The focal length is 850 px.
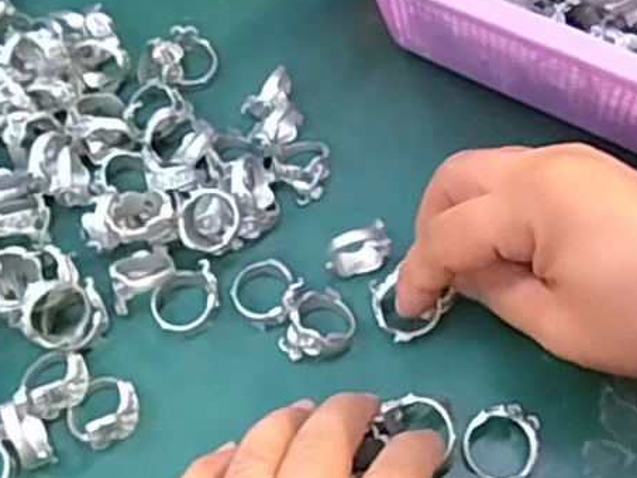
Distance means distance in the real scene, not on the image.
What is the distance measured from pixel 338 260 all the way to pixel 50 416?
12.0 cm

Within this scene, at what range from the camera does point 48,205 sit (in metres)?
0.356

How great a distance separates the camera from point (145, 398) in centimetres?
32.2

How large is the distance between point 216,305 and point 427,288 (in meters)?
0.086

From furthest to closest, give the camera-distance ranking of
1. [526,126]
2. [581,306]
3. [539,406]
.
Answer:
[526,126]
[539,406]
[581,306]

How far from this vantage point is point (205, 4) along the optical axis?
416mm

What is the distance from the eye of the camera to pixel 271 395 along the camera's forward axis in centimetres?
31.6

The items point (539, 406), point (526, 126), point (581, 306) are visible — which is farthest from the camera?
point (526, 126)

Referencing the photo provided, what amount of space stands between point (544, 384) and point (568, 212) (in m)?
0.087

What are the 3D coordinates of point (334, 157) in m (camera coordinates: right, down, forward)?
(0.007, -0.036, 0.366)

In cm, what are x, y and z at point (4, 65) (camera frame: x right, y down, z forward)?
(-13.8, -7.6, 37.2)

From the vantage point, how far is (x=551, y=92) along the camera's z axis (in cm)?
33.6

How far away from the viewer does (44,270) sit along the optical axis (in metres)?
0.330

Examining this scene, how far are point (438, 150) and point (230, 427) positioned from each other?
0.476ft

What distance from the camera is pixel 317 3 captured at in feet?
1.330

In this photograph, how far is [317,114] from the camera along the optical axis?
0.377 metres

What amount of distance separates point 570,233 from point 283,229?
0.436 feet

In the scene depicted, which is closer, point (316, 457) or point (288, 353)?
point (316, 457)

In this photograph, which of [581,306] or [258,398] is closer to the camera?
[581,306]

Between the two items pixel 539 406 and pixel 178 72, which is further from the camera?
pixel 178 72

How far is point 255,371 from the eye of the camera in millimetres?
321

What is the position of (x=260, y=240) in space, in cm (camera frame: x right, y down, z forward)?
(-2.4, 0.0, 34.5)

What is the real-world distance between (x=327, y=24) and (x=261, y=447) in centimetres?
21.0
